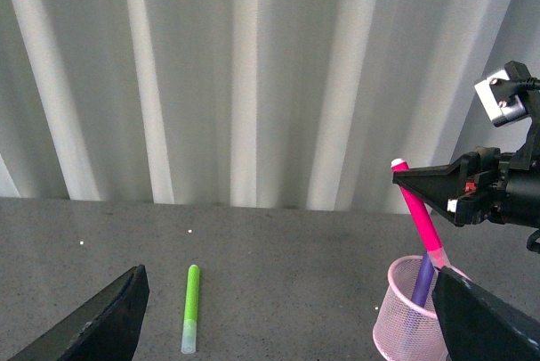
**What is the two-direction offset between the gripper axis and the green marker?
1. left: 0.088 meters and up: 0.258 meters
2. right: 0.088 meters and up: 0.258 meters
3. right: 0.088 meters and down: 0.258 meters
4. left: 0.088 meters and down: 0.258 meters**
4

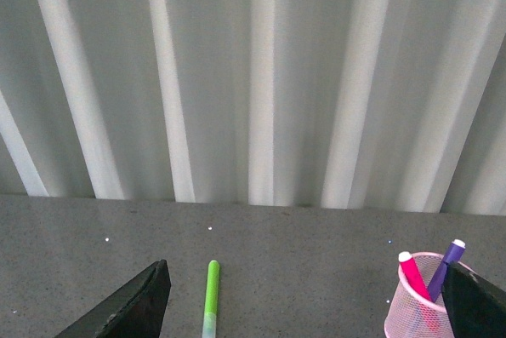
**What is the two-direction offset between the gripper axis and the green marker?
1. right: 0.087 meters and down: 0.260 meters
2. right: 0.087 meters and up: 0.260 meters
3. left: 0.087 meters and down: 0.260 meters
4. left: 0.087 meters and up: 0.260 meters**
3

